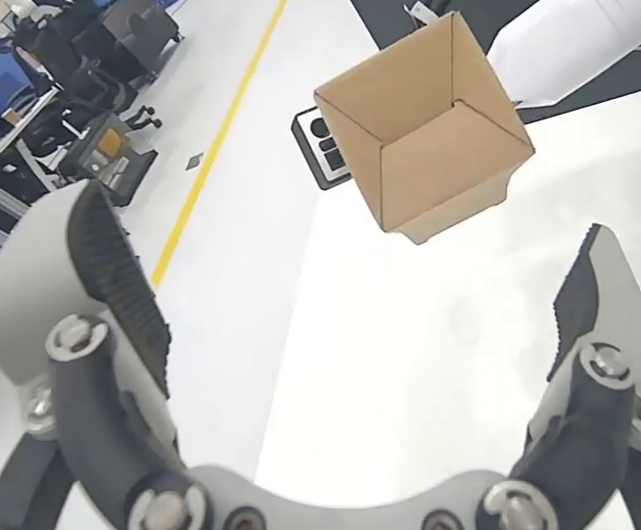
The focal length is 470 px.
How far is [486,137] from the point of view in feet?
0.714

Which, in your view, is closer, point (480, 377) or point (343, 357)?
point (480, 377)

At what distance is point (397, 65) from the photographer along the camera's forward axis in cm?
22.1

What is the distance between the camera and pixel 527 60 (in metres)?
0.390

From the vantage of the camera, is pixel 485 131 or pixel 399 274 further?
pixel 399 274

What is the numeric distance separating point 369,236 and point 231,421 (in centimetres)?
110.9

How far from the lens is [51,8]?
12.672 feet

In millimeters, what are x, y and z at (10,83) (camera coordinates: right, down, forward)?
(-3429, -1973, 4980)

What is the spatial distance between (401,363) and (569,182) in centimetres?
33.1

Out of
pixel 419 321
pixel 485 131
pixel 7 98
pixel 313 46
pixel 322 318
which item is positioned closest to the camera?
pixel 485 131

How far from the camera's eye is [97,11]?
13.542ft

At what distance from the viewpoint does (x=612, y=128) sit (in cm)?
60.4

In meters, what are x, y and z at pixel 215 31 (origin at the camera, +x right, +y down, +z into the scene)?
(-0.980, -2.148, 4.132)

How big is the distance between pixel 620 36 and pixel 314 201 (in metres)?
1.661

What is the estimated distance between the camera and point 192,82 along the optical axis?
3.680 meters

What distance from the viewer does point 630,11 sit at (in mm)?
353

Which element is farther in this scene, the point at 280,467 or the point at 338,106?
the point at 280,467

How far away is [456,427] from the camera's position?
1.785 feet

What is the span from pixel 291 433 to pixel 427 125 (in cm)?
53.5

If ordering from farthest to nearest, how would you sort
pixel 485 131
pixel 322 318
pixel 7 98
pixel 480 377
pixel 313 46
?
pixel 7 98 > pixel 313 46 > pixel 322 318 > pixel 480 377 > pixel 485 131

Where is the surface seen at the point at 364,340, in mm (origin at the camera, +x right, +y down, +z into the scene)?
(62, 105, 672)

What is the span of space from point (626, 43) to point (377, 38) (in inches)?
36.72

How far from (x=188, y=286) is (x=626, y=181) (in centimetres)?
190.2
